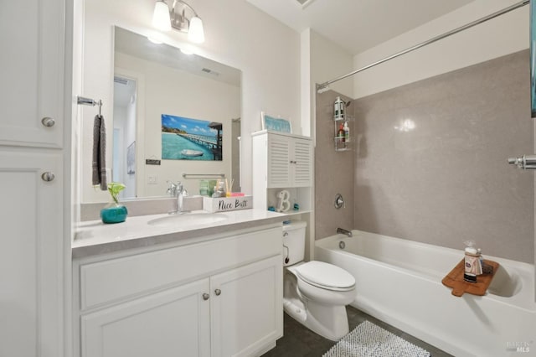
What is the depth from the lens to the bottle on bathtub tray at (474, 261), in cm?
141.6
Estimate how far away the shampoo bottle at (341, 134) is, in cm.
227.3
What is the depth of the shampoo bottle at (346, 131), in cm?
224.8
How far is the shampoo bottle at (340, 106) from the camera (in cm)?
222.9
